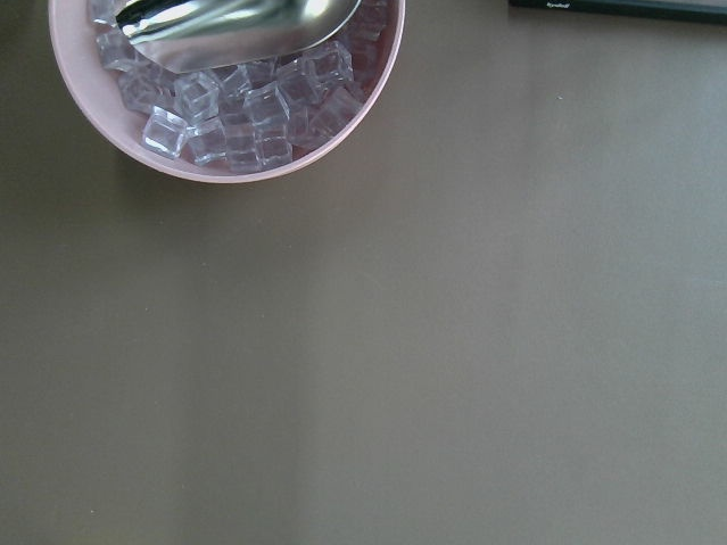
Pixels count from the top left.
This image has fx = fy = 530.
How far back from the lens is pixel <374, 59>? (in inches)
Roughly 12.9 inches.
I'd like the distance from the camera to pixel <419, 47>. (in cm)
Pixel <419, 47> sits about 38.5 centimetres away.
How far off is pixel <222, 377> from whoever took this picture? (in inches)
15.4 inches or so.
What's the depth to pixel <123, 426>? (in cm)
That's 39.2 centimetres.
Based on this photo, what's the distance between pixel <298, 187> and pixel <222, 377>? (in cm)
About 15.1 centimetres apart.
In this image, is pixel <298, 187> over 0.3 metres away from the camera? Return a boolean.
true
